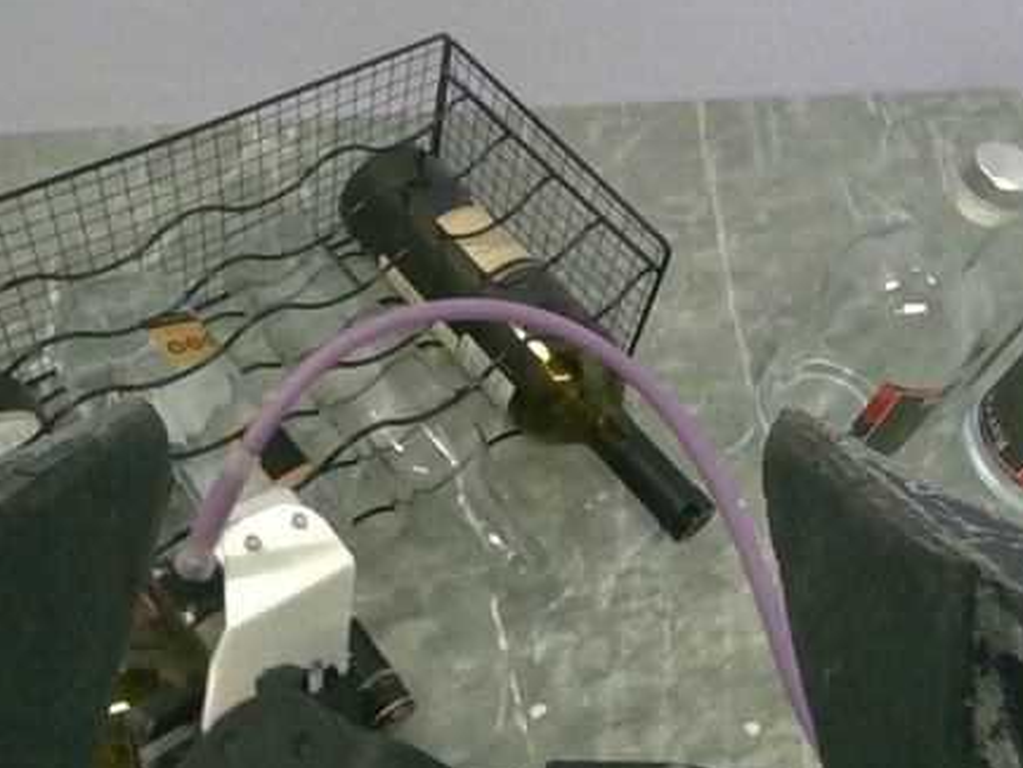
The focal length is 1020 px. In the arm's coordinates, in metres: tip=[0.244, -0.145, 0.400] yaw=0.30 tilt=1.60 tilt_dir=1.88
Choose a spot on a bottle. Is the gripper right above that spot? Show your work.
Bottle: pixel (872, 360)
Going straight down, the gripper lands: below the picture
Gap right in the picture ≈ 0.250 m
Gap up in the picture ≈ 0.246 m
Picture right, in the arm's axes = (cos(yaw), sin(yaw)) = (cos(0.30), sin(0.30)) = (0.955, 0.296)
Picture up, in the arm's axes = (-sin(yaw), cos(yaw)) = (-0.296, 0.955)
Move = gap right * picture right + gap up * picture up = 0.250 * (0.955, 0.296) + 0.246 * (-0.296, 0.955) = (0.166, 0.309) m
New position = tip + move = (0.244, -0.145) + (0.166, 0.309) = (0.410, 0.164) m
Length of the move = sqrt(0.166^2 + 0.309^2) = 0.351 m
Lined up (within 0.02 m)? 0.351 >= 0.02, so no
